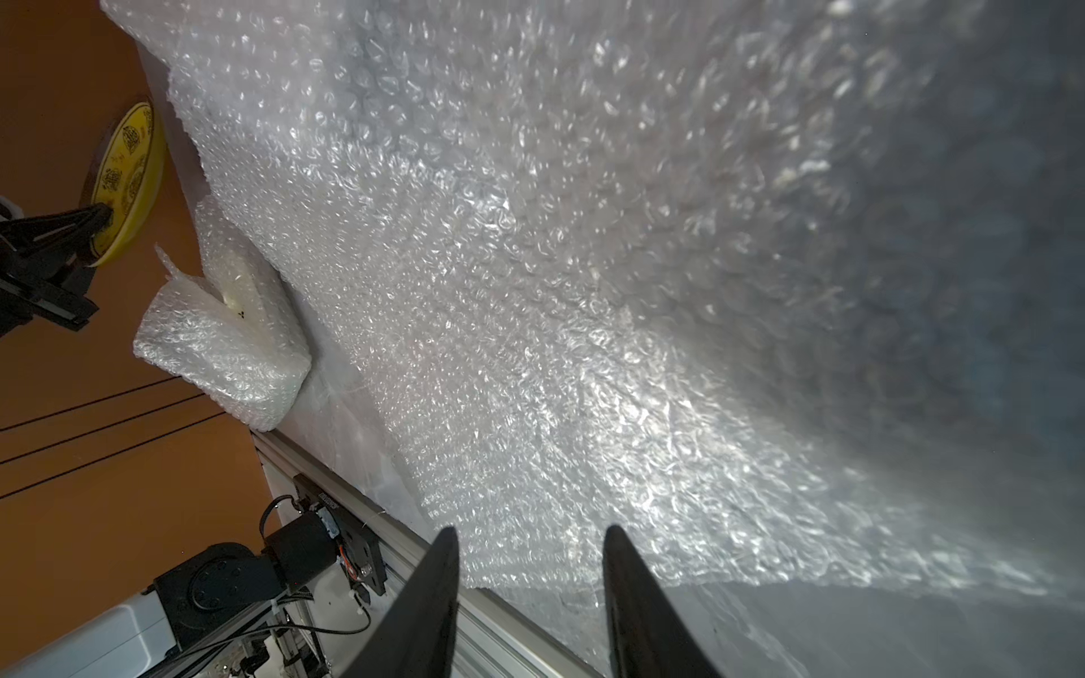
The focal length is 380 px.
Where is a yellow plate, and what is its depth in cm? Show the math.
Position in the image: (133, 153)
Edges: (92, 265), (154, 110)
Size in the image = √((154 - 92)² + (265 - 110)²) = 167 px
Actual size ≈ 14.9 cm
Depth = focal length · actual size / size in the image = 380 · 14.9 / 167 = 33.9 cm
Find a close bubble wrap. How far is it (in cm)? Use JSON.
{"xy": [684, 252], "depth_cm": 11.4}
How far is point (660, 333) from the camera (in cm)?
13.0
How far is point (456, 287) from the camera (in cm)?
19.4
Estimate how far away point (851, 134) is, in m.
0.089
